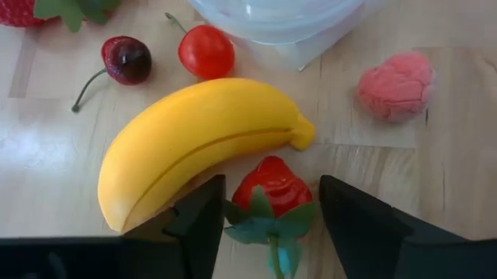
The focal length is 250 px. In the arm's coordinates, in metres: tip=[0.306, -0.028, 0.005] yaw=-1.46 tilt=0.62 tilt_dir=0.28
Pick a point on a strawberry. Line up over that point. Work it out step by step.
Strawberry: at (272, 188)
Going straight down, the gripper lands at: (273, 185)
Gap right in the image ≈ 0.000 m
Gap up in the image ≈ -0.002 m
Image right, in the arm's axes = (cos(yaw), sin(yaw)) = (cos(-1.46), sin(-1.46)) = (0.111, -0.994)
Image up, in the arm's axes = (-sin(yaw), cos(yaw)) = (0.994, 0.111)
Move = gap right × image right + gap up × image up = 0.000 × (0.111, -0.994) + (-0.002) × (0.994, 0.111) = (-0.002, 0.000) m
New position = tip + move = (0.306, -0.028) + (-0.002, 0.000) = (0.304, -0.028) m
Distance to move = √((-0.002)² + 0.000²) = 0.002 m
Lined up before the move (within 0.02 m)? 0.002 < 0.02, so yes
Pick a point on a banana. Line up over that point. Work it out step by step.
Banana: at (195, 143)
Going straight down, the gripper lands at: (273, 185)
Gap right in the image ≈ -0.028 m
Gap up in the image ≈ 0.014 m
Image right, in the arm's axes = (cos(yaw), sin(yaw)) = (cos(-1.46), sin(-1.46)) = (0.111, -0.994)
Image up, in the arm's axes = (-sin(yaw), cos(yaw)) = (0.994, 0.111)
Move = gap right × image right + gap up × image up = -0.028 × (0.111, -0.994) + 0.014 × (0.994, 0.111) = (0.011, 0.029) m
New position = tip + move = (0.306, -0.028) + (0.011, 0.029) = (0.317, 0.001) m
Distance to move = √(0.011² + 0.029²) = 0.031 m
Lined up before the move (within 0.02 m)? 0.031 ≥ 0.02, so no
